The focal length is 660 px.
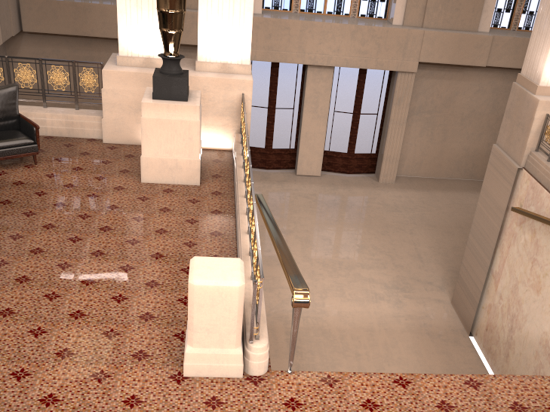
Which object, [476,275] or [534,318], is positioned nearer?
[534,318]

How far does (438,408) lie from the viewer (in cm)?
471

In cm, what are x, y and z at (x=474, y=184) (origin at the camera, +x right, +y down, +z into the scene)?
(520, -55, 1763)

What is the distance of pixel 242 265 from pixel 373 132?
1277 centimetres

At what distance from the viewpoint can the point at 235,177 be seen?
8003 millimetres

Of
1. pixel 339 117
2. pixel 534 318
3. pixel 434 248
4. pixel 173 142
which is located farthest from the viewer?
pixel 339 117

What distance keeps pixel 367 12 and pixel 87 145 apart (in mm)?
9389

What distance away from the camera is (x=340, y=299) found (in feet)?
38.5

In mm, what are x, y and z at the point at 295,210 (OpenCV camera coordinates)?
(459, 112, 15134)

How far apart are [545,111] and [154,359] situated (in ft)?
22.9

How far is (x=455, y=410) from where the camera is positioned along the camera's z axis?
4.70 metres

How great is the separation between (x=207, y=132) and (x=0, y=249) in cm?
369

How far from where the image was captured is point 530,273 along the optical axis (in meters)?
9.23

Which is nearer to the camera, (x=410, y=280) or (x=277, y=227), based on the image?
(x=277, y=227)

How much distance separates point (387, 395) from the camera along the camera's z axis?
15.8 feet

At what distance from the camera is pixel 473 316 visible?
10.9 meters

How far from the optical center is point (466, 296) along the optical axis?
36.9 feet

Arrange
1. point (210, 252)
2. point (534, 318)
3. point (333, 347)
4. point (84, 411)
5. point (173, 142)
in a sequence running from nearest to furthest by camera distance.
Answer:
point (84, 411) < point (210, 252) < point (173, 142) < point (534, 318) < point (333, 347)

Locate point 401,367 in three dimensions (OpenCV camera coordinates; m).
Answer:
(1.96, 2.49, 10.02)

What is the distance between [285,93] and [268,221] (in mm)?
9786

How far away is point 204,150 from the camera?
30.6 ft

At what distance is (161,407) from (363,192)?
12.5 metres

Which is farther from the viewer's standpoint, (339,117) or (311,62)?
(339,117)
